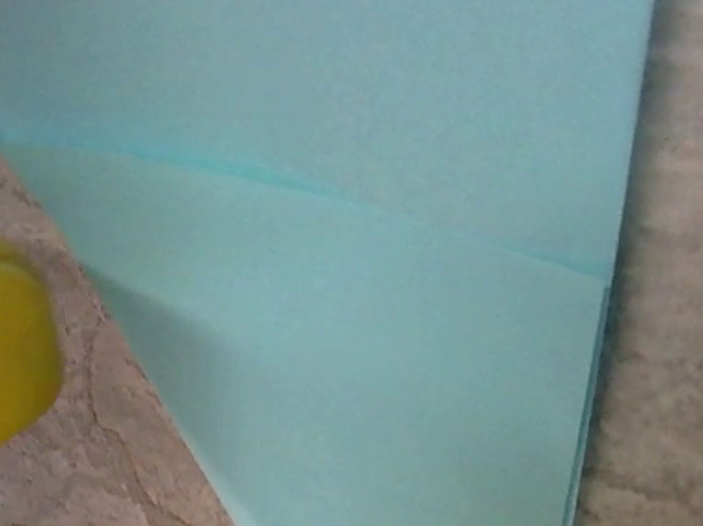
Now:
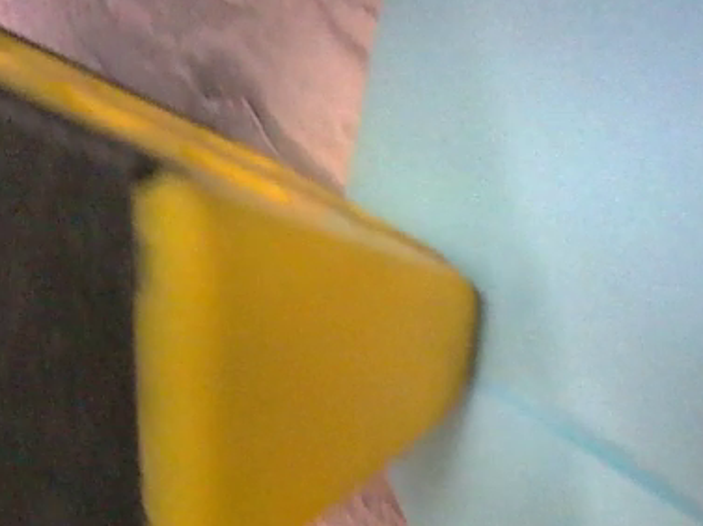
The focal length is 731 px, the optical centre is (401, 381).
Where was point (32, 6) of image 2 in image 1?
out of view
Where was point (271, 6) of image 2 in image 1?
out of view
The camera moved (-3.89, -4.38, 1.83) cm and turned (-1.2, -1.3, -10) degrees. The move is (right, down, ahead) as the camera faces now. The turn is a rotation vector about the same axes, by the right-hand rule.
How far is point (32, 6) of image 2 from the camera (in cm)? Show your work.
Same point in image 1: out of view, so can't triangulate
Depth ≈ 12.3 cm
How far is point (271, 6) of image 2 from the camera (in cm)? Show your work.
Same point in image 1: out of view, so can't triangulate
Depth ≈ 8.8 cm
